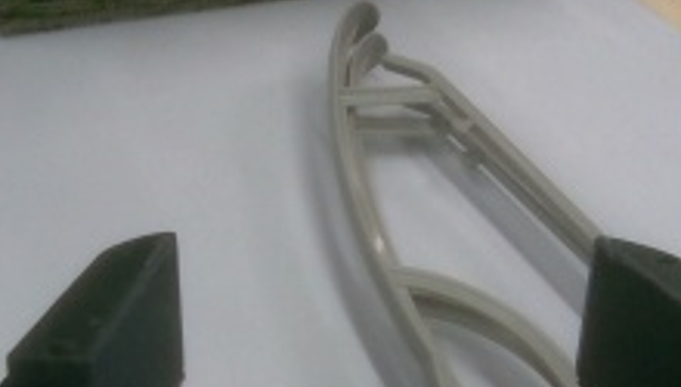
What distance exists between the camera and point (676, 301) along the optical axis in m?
0.083

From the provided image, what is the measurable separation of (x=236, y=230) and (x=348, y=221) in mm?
49

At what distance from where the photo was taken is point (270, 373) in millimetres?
233

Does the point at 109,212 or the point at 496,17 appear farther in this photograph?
the point at 496,17

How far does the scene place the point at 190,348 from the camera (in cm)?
23.5

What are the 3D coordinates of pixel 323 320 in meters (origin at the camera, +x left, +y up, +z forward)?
(0.007, -0.048, 0.253)

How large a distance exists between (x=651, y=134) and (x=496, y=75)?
9.0 centimetres

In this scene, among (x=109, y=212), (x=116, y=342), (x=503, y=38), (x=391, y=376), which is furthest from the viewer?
(x=503, y=38)

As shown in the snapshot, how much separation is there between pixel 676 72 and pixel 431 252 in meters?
0.243

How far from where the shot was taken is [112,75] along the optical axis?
34.0 cm

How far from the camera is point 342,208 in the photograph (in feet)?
0.976

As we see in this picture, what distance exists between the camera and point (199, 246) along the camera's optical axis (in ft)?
0.886

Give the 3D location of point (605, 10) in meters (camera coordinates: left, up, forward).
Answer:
(-0.183, 0.126, 0.478)

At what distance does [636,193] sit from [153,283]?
30.3 centimetres

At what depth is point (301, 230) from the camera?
28.4 centimetres

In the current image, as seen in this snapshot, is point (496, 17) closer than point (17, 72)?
No

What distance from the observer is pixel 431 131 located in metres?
0.336

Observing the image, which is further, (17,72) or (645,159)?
(645,159)

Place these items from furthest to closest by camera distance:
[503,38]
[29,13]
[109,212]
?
[503,38]
[29,13]
[109,212]

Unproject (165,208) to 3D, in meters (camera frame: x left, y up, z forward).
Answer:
(0.074, -0.007, 0.281)

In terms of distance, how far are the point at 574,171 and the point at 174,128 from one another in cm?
19.8

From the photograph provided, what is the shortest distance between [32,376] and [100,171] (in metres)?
0.239

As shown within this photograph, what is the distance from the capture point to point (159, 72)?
348 mm
